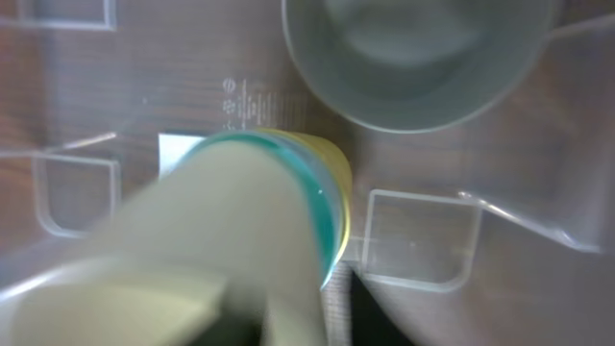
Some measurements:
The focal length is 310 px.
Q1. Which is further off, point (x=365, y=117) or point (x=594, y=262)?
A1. Point (x=594, y=262)

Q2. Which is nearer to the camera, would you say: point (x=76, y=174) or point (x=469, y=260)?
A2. Point (x=469, y=260)

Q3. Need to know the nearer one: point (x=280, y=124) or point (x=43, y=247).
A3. Point (x=280, y=124)

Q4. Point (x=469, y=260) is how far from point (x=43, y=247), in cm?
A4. 36.2cm

